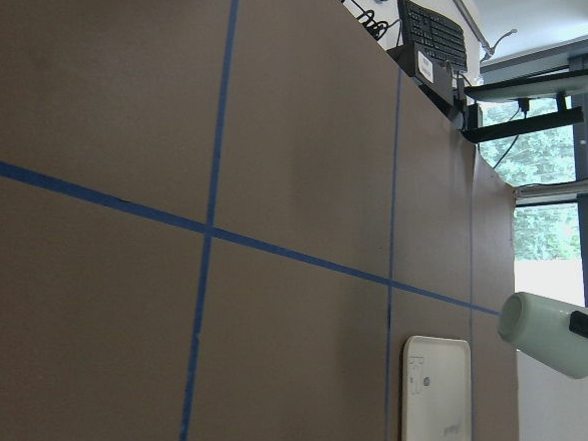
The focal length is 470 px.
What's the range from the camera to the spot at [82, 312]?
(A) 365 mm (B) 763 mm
(A) 365 mm
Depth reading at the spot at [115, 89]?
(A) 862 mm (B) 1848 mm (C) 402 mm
(C) 402 mm
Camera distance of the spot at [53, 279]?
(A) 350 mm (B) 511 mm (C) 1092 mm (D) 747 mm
(A) 350 mm
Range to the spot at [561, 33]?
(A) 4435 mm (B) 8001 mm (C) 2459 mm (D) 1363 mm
(C) 2459 mm
